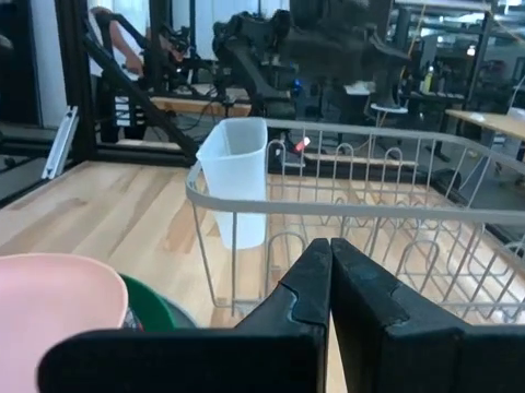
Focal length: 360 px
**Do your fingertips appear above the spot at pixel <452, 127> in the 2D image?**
No

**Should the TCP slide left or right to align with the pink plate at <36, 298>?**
Left

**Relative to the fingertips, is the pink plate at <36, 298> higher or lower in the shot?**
Lower

